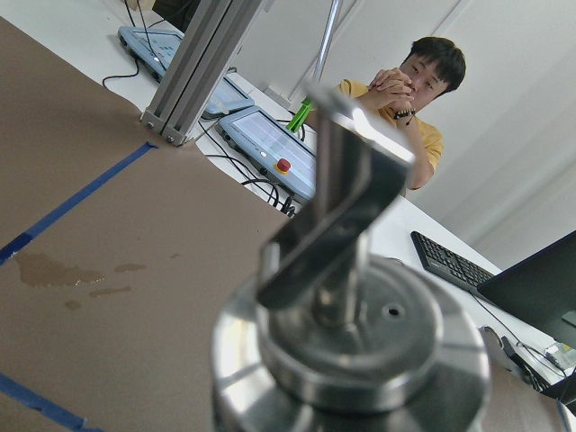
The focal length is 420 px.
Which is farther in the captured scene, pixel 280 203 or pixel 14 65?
pixel 280 203

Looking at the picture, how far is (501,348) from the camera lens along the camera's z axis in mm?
869

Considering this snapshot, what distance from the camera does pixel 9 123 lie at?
444 mm

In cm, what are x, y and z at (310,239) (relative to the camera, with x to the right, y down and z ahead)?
(0.7, 0.8, 12.5)

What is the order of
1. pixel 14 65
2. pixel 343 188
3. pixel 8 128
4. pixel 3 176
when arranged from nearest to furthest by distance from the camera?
pixel 343 188, pixel 3 176, pixel 8 128, pixel 14 65

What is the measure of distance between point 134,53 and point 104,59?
0.103 m

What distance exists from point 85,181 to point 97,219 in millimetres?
54

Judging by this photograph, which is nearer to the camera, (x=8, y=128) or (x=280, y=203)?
(x=8, y=128)

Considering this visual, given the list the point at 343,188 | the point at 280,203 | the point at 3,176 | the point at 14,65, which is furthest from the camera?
the point at 280,203

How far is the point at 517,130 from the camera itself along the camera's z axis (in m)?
2.330

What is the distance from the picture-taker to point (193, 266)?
458mm

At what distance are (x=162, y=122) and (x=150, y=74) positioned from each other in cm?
41.9

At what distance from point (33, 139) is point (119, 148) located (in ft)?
0.315

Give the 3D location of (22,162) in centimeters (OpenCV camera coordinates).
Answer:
(-26.9, -5.3, 41.9)

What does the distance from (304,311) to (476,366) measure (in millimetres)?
59

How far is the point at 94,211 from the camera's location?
1.407 ft

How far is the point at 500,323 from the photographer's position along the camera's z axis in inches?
42.94

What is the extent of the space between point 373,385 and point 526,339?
119.3 centimetres

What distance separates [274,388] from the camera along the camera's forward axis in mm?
134

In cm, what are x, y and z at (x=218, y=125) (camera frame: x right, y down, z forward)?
(-15.7, -19.8, 92.5)

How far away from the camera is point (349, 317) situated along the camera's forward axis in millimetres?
141

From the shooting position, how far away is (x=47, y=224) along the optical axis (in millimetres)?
386

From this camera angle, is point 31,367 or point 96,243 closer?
point 31,367
